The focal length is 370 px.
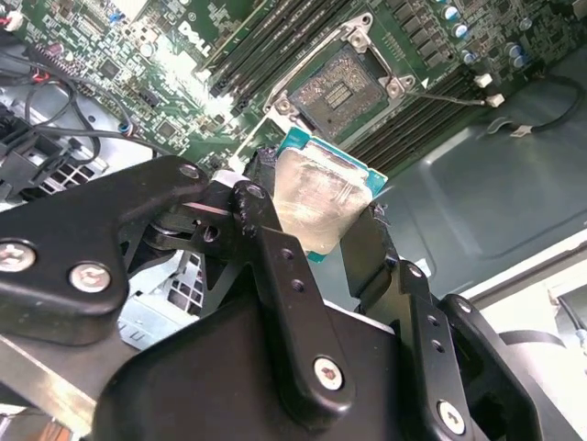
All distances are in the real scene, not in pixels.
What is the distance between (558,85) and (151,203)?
0.288 meters

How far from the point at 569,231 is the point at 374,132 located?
0.156 meters

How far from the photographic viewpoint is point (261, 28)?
250 mm

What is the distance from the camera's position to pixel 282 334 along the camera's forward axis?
67 mm

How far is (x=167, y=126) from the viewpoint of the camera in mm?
296

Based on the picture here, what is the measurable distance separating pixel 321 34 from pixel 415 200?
14.2cm

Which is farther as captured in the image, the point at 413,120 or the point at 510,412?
the point at 413,120

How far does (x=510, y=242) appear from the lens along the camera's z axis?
8.21 inches

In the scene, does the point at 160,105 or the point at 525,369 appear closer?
the point at 525,369

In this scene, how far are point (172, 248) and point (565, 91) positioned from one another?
0.277 metres

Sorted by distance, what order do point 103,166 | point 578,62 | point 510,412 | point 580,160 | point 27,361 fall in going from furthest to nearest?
point 103,166
point 578,62
point 580,160
point 510,412
point 27,361

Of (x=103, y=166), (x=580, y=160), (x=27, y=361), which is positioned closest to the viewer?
(x=27, y=361)

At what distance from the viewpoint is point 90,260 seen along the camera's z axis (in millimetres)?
63

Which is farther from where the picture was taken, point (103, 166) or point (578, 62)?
point (103, 166)

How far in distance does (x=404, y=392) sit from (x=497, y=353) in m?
0.039

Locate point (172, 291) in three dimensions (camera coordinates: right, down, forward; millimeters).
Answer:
(-105, 64, 320)

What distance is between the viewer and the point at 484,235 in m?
0.224

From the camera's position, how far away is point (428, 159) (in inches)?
12.14

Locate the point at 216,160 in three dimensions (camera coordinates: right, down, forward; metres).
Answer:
(-0.064, -0.050, 0.314)

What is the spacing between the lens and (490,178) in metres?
0.252

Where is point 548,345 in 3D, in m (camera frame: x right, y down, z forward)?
(0.237, 0.117, 0.332)

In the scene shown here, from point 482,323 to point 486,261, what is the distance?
117 mm

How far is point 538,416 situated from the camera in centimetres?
8.1
